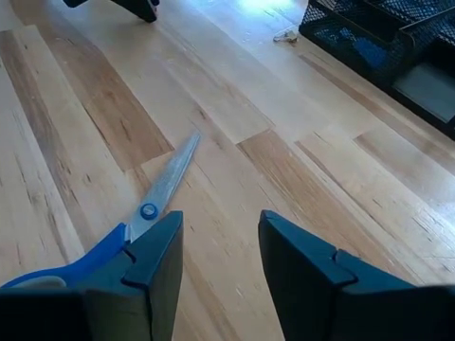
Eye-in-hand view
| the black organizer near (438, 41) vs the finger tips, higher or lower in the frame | Higher. |
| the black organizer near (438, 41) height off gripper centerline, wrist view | Up by 3 in. |
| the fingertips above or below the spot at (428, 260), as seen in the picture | Above. |
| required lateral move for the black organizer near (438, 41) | Right. |
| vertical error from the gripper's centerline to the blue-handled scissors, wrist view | Down by 2 in. |
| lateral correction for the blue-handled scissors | Left. |
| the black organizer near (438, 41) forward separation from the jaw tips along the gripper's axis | 10 in. |
